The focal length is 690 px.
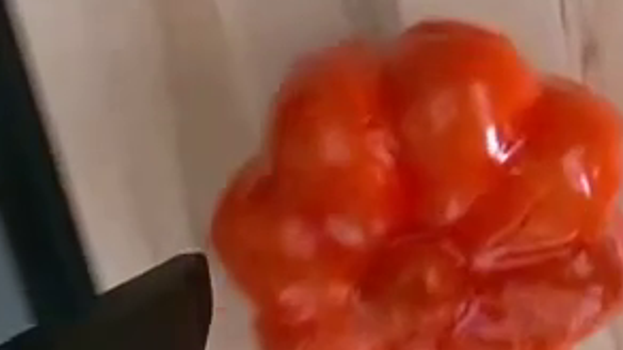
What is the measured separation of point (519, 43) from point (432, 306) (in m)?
0.073

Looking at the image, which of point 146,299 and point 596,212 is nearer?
point 146,299

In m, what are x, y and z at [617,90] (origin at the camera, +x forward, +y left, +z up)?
(0.155, -0.072, 0.020)

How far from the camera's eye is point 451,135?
0.113m

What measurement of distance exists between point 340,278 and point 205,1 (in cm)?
8.5

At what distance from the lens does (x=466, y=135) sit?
11.3 centimetres

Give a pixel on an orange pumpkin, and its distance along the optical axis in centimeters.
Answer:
(429, 214), 11.4 centimeters

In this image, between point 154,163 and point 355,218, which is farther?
point 154,163

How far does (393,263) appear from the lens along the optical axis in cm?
11.6

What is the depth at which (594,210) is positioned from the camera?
117 mm

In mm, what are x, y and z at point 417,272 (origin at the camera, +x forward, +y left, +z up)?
(115, -18, -16)

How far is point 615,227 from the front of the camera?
11.9 cm

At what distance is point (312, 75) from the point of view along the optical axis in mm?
125

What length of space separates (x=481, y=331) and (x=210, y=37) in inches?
3.87

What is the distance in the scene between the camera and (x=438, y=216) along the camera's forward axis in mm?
114

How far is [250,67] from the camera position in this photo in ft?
0.566

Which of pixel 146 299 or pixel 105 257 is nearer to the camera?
pixel 146 299

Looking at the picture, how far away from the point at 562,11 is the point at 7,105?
0.462 feet
